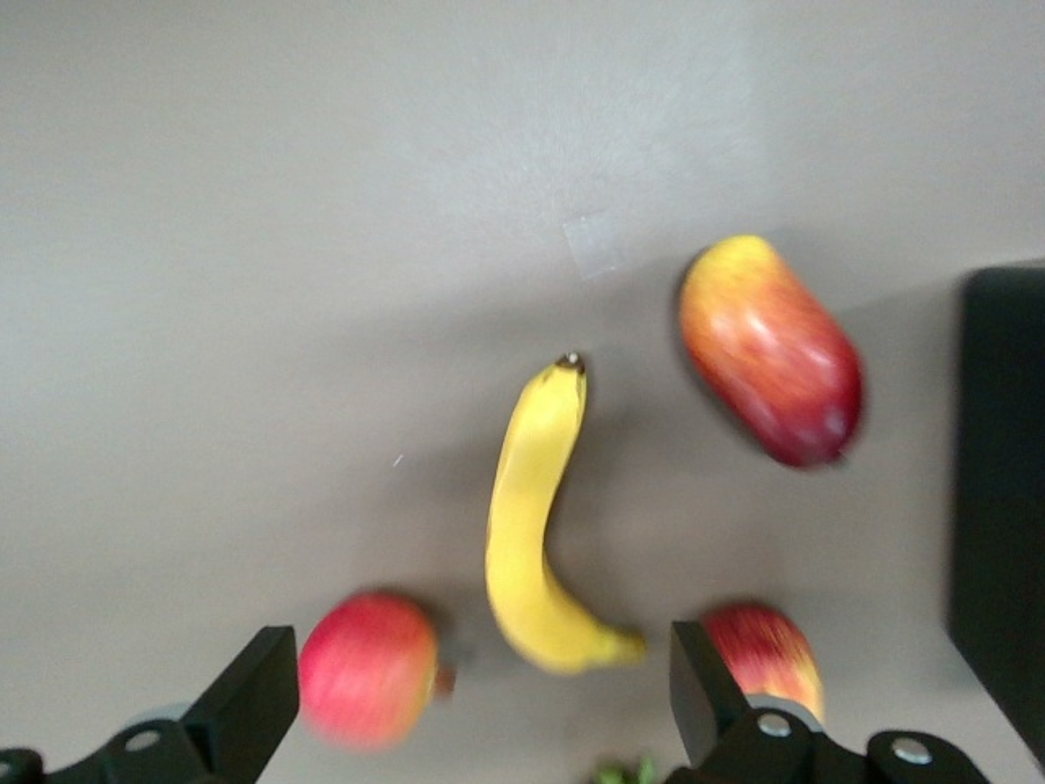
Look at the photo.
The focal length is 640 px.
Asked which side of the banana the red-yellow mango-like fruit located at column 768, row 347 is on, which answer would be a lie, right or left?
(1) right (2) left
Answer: (2) left
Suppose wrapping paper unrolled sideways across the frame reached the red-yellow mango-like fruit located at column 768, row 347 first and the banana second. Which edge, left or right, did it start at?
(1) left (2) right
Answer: (2) right
